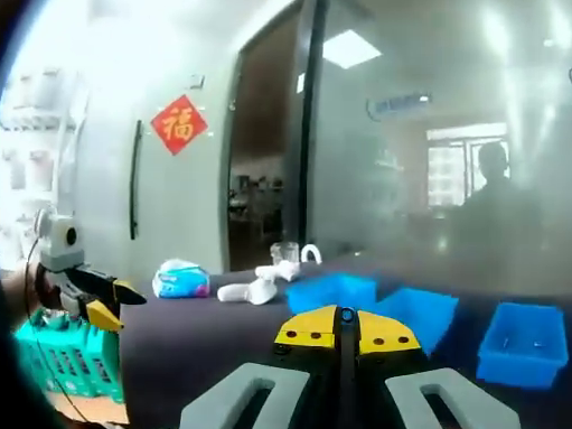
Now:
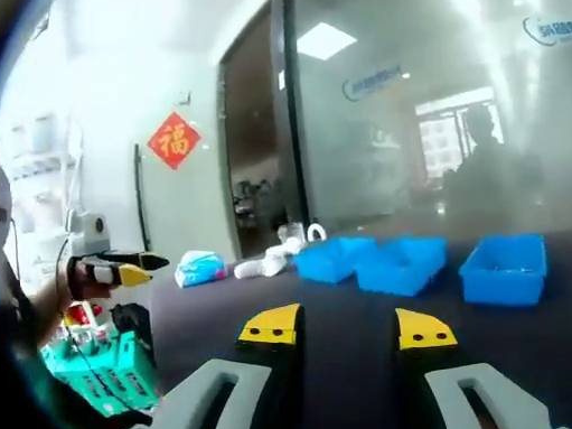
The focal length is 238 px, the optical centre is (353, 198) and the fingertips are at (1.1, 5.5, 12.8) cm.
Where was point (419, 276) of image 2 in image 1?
[427, 341]
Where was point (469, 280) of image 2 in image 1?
[487, 361]
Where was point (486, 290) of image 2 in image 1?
[501, 371]
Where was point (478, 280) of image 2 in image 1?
[495, 361]
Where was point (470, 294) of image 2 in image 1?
[487, 373]
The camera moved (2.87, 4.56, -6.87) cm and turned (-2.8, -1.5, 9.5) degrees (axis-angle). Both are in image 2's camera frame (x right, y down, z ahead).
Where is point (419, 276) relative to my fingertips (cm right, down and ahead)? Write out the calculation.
Same point in image 1: (427, 341)
Lens distortion: too large to triangulate
Estimated depth ≈ 34.3 cm
Right of the camera ≈ 10.0 cm
Down from the camera ≈ 11.9 cm
Offset = (right, down, depth) - fingertips = (10.0, 11.9, 34.3) - (1.1, 5.5, 12.8) = (8.9, 6.4, 21.5) cm
Would the fingertips close on that exact spot? no
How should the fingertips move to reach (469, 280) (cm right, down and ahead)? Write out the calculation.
Same point in image 1: (487, 361)
Lens distortion: too large to triangulate
Estimated depth ≈ 27.6 cm
Right of the camera ≈ 15.3 cm
Down from the camera ≈ 10.8 cm
Offset = (right, down, depth) - fingertips = (15.3, 10.8, 27.6) - (1.1, 5.5, 12.8) = (14.2, 5.3, 14.8) cm
Would the fingertips close on that exact spot? no
